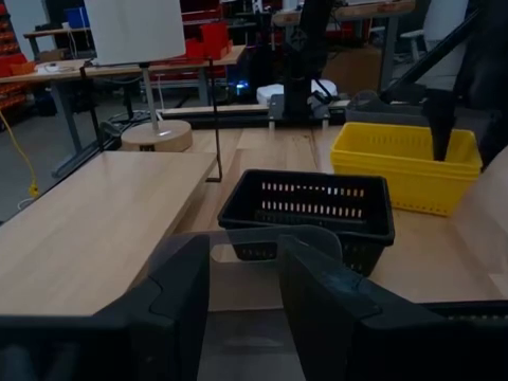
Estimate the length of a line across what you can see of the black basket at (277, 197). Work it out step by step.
Physical size ~ 17.0 cm
Edge pixels: (239, 181), (393, 233)
Size in the image = sqrt((393 - 239)**2 + (233 - 181)**2) = 163 px
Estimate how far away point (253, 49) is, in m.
2.743
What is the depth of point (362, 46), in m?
2.252
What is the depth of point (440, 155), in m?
0.397
